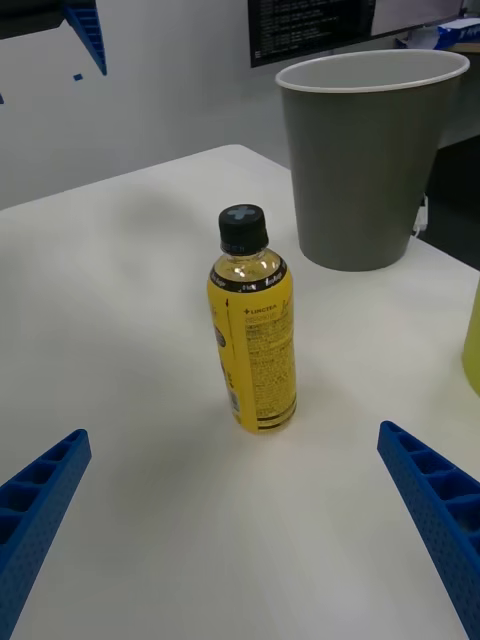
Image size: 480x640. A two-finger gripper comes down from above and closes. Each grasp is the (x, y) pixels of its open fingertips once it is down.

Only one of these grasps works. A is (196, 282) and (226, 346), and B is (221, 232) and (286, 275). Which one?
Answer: B

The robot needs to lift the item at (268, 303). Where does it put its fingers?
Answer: [[202, 253], [289, 259]]

